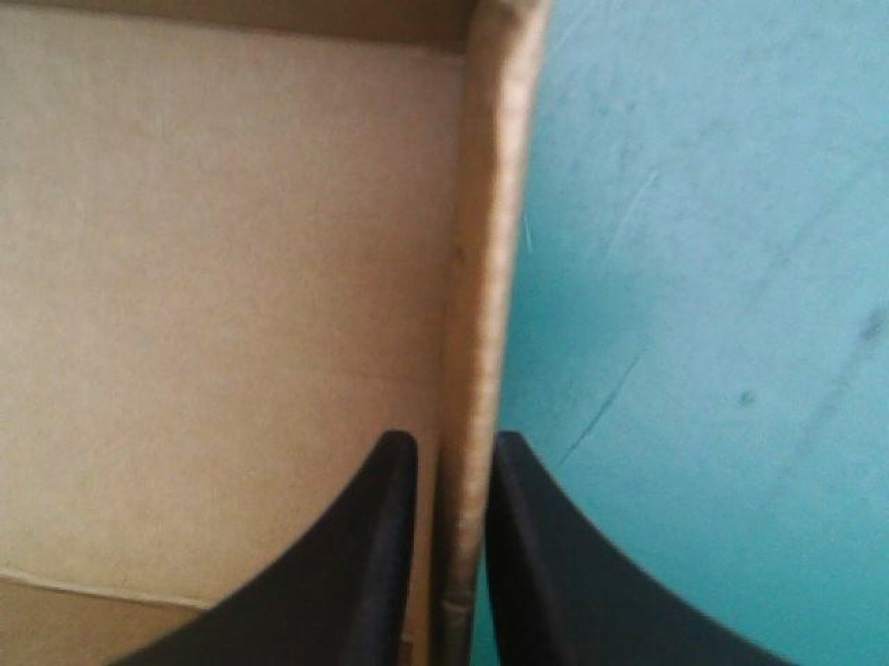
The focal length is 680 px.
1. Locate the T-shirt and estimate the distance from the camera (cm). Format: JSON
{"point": null, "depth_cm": null}
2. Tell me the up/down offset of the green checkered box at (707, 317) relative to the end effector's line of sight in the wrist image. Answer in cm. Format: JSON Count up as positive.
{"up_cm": null}
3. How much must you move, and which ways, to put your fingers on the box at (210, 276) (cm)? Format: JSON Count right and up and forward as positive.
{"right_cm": -6.3, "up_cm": 1.5, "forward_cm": 6.9}
